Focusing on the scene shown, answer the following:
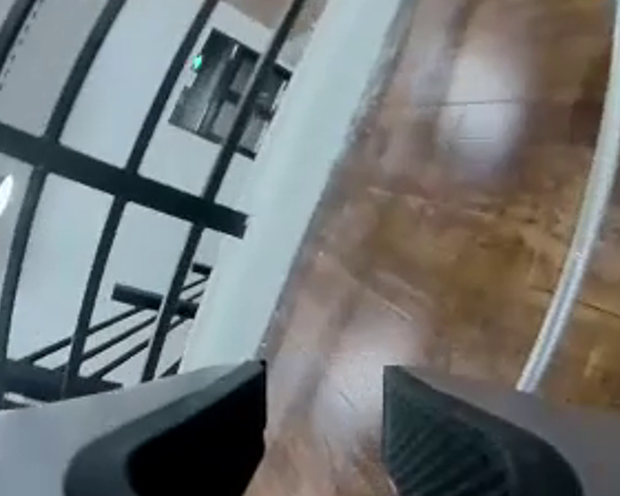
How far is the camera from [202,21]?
0.653 meters

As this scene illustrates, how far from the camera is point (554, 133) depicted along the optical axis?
0.330 metres

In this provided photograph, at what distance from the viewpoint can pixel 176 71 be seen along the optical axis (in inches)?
26.41

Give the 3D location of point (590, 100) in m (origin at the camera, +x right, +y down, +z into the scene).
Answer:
(0.325, -0.163, 0.291)

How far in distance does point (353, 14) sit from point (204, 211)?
637mm

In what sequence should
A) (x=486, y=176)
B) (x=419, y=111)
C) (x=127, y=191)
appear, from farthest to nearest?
(x=127, y=191), (x=419, y=111), (x=486, y=176)

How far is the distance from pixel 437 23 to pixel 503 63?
23.6 centimetres

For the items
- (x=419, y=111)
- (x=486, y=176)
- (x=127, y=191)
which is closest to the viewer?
(x=486, y=176)

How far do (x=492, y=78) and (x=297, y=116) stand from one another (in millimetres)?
475

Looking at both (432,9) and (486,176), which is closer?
(486,176)

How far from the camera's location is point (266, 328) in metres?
0.866

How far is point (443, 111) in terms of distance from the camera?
0.503 m

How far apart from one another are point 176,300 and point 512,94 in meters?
0.816

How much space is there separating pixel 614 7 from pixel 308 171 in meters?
0.672

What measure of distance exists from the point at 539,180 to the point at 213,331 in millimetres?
783

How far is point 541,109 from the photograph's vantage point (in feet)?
1.141

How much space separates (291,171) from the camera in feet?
2.609

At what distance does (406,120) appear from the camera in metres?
0.584

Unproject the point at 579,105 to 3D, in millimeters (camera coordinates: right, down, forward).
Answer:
(317, -161, 303)

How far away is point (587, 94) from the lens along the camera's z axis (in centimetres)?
29.4

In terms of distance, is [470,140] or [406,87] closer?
[470,140]

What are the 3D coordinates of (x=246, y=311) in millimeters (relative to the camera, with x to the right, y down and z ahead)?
(-161, 162, 850)
